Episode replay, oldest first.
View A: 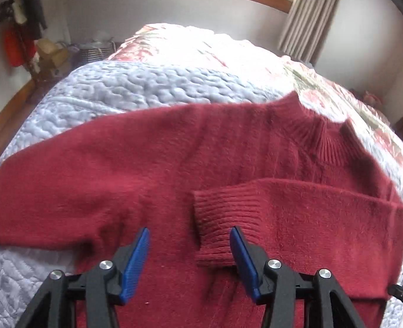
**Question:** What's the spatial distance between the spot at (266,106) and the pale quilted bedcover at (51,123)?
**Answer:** 312 mm

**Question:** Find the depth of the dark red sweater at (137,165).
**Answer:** 185 mm

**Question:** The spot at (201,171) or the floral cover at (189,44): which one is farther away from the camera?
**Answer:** the floral cover at (189,44)

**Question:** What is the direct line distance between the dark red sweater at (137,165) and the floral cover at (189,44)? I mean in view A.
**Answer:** 861 mm

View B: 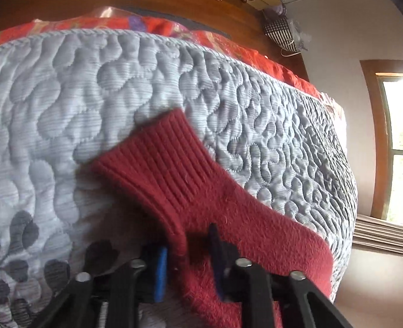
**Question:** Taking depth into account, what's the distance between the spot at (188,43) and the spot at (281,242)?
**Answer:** 187 mm

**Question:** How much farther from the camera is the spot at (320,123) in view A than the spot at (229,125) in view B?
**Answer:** 43 mm

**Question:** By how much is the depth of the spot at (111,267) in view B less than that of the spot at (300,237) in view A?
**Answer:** 68 mm

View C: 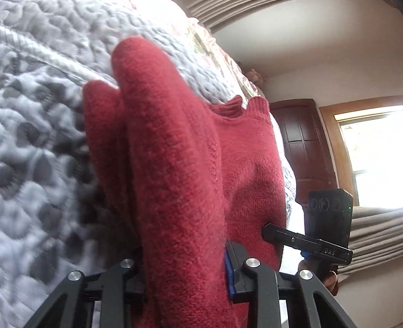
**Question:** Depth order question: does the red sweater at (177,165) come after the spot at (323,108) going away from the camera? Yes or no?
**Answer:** no

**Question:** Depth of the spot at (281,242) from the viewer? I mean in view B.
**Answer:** 125 mm

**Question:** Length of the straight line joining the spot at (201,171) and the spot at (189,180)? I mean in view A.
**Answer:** 16 mm

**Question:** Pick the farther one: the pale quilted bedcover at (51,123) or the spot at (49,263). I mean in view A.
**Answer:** the pale quilted bedcover at (51,123)

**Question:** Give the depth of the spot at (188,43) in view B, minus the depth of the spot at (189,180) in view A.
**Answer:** -45 mm

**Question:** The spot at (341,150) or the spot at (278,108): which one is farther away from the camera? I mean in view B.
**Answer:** the spot at (341,150)

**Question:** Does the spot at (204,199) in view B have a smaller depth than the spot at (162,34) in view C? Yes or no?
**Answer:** yes

